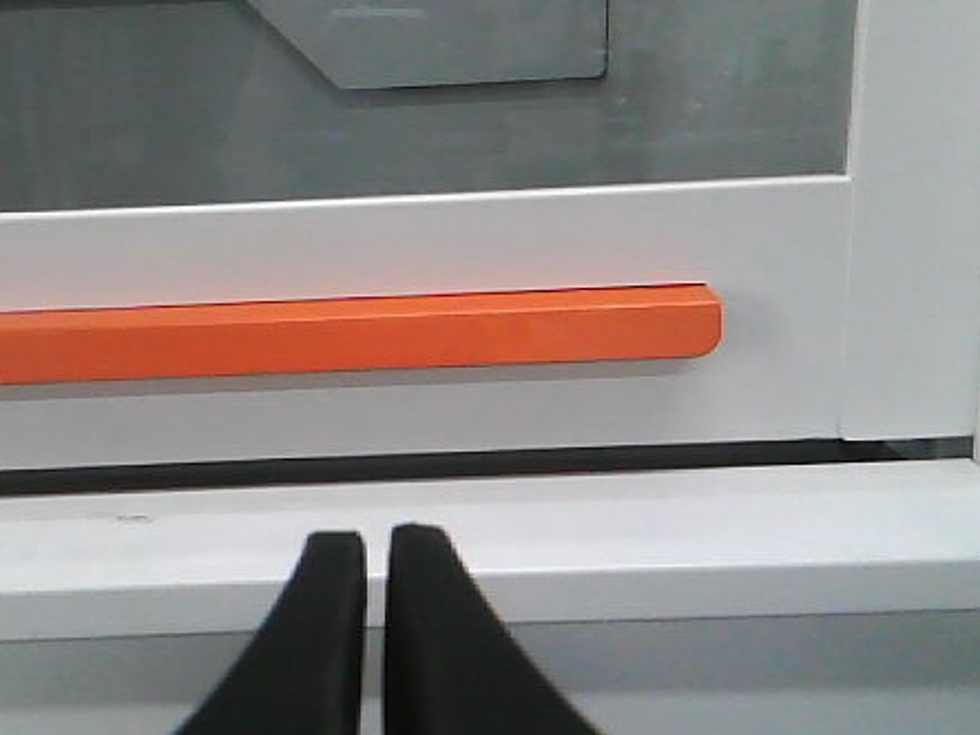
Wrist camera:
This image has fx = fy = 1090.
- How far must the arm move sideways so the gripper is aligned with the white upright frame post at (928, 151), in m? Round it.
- right by 0.20 m
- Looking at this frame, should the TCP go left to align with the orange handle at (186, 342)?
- yes
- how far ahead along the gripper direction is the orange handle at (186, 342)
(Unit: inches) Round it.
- about 11 in
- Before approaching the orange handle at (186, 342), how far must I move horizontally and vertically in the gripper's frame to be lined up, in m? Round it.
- left by 0.07 m / down by 0.08 m
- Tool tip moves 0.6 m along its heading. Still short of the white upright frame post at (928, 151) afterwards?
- no
